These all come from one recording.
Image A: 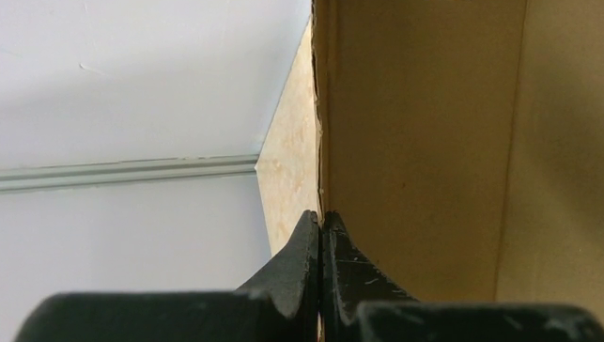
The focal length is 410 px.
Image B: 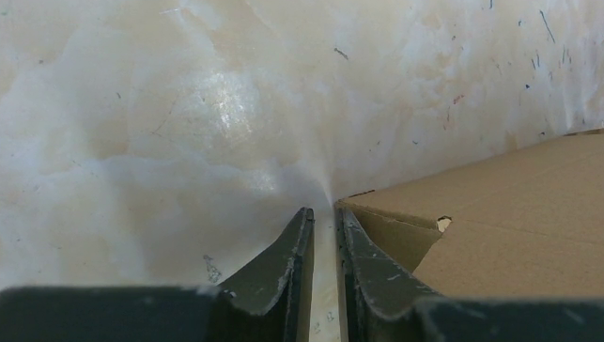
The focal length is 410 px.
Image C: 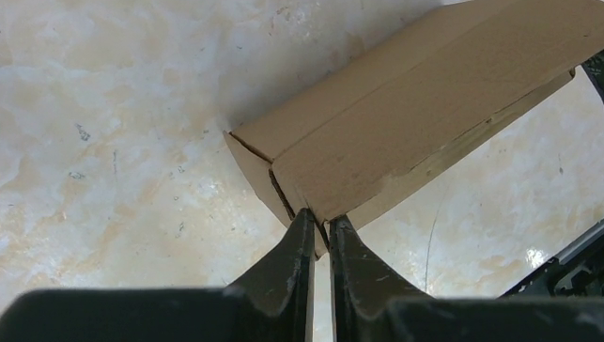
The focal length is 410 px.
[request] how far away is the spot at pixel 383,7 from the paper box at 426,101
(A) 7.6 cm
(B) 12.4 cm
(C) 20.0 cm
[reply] (B) 12.4 cm
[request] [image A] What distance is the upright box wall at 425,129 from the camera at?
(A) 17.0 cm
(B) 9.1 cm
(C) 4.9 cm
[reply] (A) 17.0 cm
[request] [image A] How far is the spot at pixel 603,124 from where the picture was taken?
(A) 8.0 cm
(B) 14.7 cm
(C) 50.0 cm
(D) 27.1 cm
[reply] (B) 14.7 cm
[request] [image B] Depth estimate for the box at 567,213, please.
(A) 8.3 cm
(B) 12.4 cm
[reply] (B) 12.4 cm
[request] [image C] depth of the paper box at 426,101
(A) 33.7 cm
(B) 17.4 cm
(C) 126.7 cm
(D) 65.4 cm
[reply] (B) 17.4 cm
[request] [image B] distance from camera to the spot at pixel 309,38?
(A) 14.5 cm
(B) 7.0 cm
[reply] (A) 14.5 cm
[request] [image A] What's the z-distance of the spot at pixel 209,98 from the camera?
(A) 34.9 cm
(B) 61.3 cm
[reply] (B) 61.3 cm
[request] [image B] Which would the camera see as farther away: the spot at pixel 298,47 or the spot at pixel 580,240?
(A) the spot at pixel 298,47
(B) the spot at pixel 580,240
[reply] (A) the spot at pixel 298,47
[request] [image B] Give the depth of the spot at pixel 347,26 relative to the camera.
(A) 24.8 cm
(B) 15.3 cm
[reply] (B) 15.3 cm
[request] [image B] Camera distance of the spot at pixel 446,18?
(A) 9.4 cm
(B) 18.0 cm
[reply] (B) 18.0 cm
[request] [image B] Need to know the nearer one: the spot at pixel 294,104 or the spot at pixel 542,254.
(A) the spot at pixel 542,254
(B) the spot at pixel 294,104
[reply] (A) the spot at pixel 542,254
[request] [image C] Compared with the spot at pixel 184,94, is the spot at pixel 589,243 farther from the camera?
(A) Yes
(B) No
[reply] (A) Yes
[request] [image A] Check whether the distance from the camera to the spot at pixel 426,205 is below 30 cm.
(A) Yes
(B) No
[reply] (A) Yes
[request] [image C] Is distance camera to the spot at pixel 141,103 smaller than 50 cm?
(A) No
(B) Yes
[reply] (B) Yes
